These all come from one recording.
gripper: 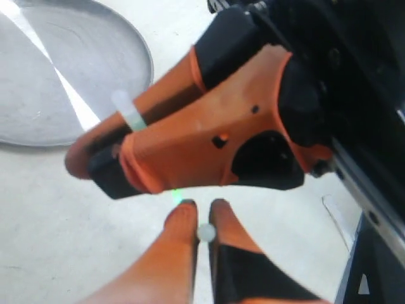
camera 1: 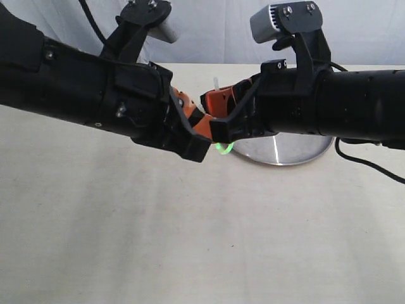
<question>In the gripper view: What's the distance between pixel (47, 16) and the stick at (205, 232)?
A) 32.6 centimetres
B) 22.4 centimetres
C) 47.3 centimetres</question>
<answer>C) 47.3 centimetres</answer>
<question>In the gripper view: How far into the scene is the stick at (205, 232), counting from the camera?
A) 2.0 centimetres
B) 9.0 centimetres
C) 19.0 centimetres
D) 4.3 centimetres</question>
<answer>B) 9.0 centimetres</answer>
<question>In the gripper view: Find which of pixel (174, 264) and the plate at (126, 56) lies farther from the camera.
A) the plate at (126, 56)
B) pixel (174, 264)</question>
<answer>A) the plate at (126, 56)</answer>
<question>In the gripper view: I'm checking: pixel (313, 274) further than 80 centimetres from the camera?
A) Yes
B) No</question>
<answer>B) No</answer>
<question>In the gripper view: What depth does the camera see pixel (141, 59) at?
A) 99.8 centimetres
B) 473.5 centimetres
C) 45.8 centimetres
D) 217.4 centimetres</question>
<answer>C) 45.8 centimetres</answer>
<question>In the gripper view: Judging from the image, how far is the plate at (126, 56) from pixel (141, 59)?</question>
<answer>2.2 centimetres.</answer>
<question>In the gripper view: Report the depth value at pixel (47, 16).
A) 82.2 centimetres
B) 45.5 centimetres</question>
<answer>B) 45.5 centimetres</answer>
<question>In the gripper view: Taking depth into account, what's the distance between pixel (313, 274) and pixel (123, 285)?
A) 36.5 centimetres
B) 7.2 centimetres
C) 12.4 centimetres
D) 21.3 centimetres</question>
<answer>A) 36.5 centimetres</answer>
